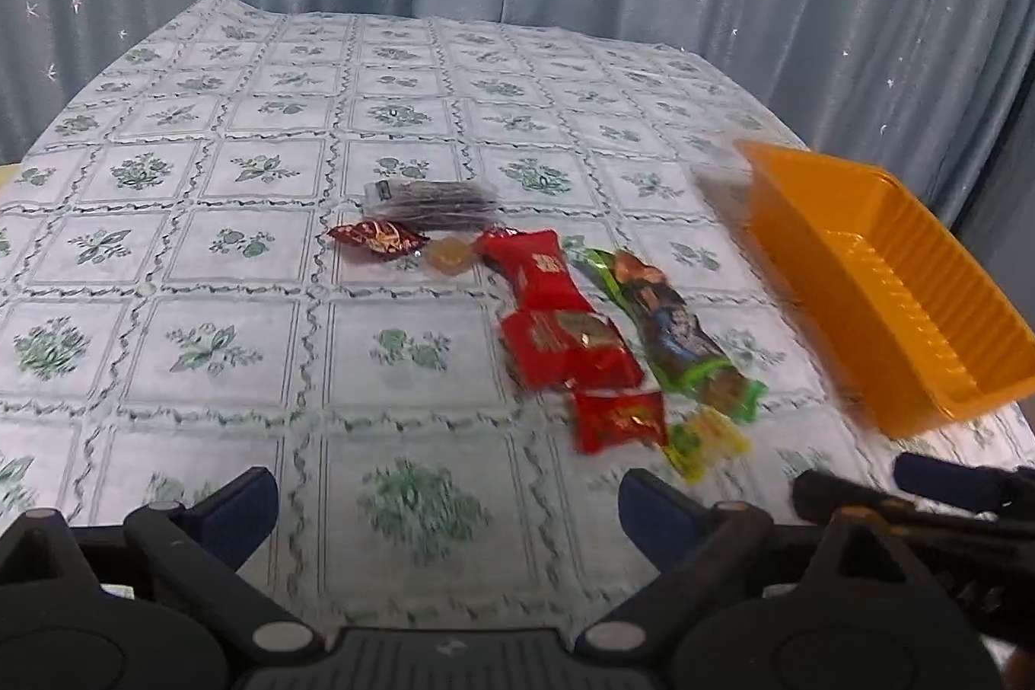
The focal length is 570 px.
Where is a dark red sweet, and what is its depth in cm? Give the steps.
Pixel: (377, 234)
Opposite edges: (336, 226), (419, 250)
Size in pixels = √((419 − 336)² + (250 − 226)²) = 86 px
Actual size ≈ 5.1 cm
Depth = focal length × actual size ÷ size in pixels = 570 × 5.1 ÷ 86 = 33.8 cm
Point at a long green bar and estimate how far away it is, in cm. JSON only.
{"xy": [673, 330], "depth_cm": 29.6}
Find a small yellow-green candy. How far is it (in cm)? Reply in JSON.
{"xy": [703, 442], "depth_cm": 25.6}
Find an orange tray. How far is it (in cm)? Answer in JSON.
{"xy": [921, 342], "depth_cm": 34.1}
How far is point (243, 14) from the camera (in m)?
0.648
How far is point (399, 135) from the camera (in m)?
0.436
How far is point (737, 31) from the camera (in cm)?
82.5
